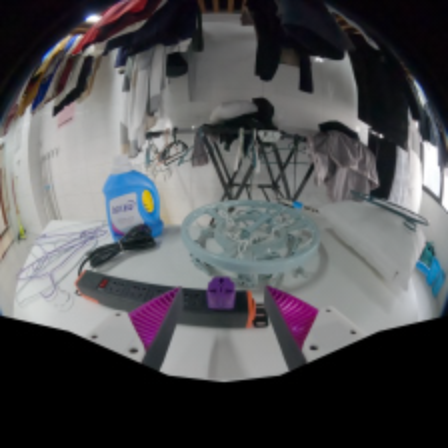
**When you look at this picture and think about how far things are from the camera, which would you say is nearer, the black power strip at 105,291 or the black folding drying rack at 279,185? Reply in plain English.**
Pretty sure it's the black power strip.

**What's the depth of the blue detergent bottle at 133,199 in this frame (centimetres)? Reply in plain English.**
Looks like 38.5 cm.

